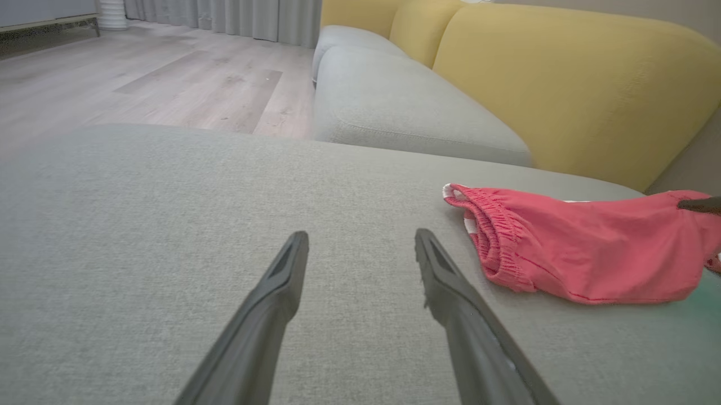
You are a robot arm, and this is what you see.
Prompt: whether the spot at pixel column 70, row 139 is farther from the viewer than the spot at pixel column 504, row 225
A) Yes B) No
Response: A

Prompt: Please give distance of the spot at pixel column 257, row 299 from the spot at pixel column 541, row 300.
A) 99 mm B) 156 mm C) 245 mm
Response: C

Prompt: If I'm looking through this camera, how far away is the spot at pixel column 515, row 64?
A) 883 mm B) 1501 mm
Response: A

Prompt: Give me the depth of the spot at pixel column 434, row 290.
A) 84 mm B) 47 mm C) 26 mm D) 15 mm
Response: A

